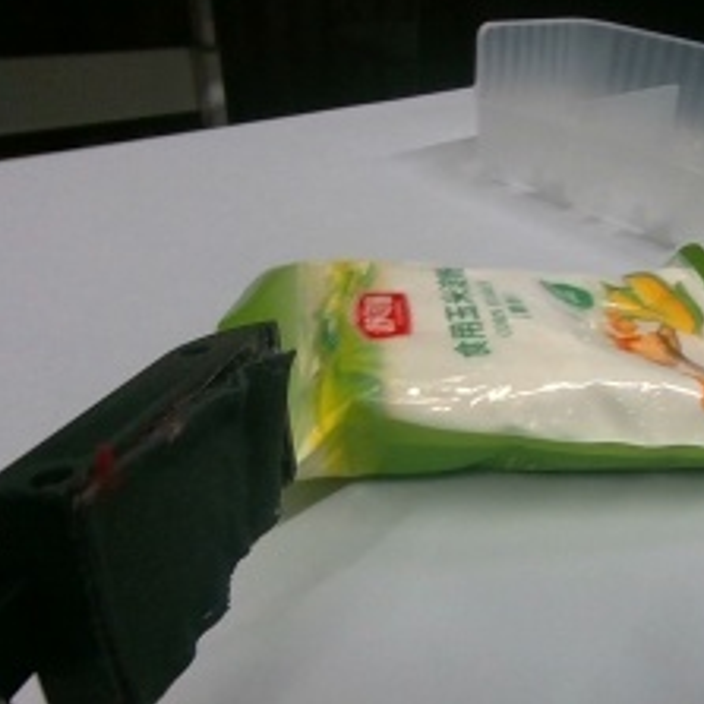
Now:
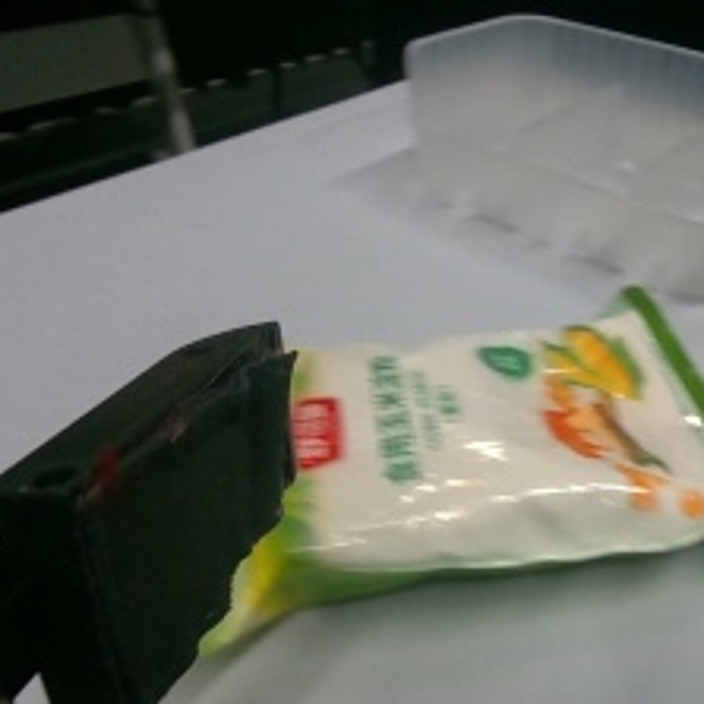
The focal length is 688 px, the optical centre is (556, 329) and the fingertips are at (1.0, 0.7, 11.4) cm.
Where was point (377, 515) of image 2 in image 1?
[447, 380]
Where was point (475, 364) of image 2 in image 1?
[538, 288]
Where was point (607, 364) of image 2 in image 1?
[669, 303]
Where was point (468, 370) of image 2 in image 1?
[533, 290]
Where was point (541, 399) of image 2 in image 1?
[604, 325]
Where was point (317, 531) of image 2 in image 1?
[386, 386]
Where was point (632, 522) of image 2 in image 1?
[703, 423]
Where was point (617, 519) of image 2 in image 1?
[687, 418]
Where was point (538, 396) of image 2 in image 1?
[601, 323]
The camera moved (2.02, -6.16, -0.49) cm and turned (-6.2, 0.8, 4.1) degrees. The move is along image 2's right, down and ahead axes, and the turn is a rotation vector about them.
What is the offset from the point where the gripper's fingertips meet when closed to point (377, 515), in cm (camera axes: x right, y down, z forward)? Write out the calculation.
Same point in image 1: (447, 380)
Lens distortion: small
With the camera's turn undone = (447, 380) rotated by (6.2, -0.8, -4.1) degrees = (439, 314)
Disparity in y = 314 - 515 = -201 px
Pixels from centre = 314 - 329 = -15 px
Depth = (focal length * move down - pixels from centre * move ahead) / disparity = (688 * (-6.16) - (-15) * (-0.49)) / (-201) = (-4238.08 - 7.35) / (-201) = -4245.43 / (-201) = 21.1 cm
Right of the camera = (x - centre x) * depth / focal length = (377 - 556) * 21.1 / 688 = -5.5 cm
Down from the camera = (y - centre y) * depth / focal length = (515 - 329) * 21.1 / 688 = 5.7 cm
From the fingertips = (right, down, depth) - fingertips = (-5.5, 5.7, 21.1) - (1.0, 0.7, 11.4) = (-6.5, 5.0, 9.7) cm
Would the fingertips close on that exact spot? no
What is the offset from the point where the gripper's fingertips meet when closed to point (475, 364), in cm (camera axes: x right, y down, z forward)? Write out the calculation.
Same point in image 1: (538, 288)
Lens distortion: small
With the camera's turn undone = (538, 288) rotated by (6.2, -0.8, -4.1) degrees = (522, 214)
Disparity in y = 214 - 364 = -150 px
Pixels from centre = 214 - 329 = -115 px
Depth = (focal length * move down - pixels from centre * move ahead) / disparity = (688 * (-6.16) - (-115) * (-0.49)) / (-150) = (-4238.08 - 56.35) / (-150) = -4294.43 / (-150) = 28.6 cm
Right of the camera = (x - centre x) * depth / focal length = (475 - 556) * 28.6 / 688 = -3.4 cm
Down from the camera = (y - centre y) * depth / focal length = (364 - 329) * 28.6 / 688 = 1.5 cm
From the fingertips = (right, down, depth) - fingertips = (-3.4, 1.5, 28.6) - (1.0, 0.7, 11.4) = (-4.4, 0.8, 17.2) cm
Would the fingertips close on that exact spot? no
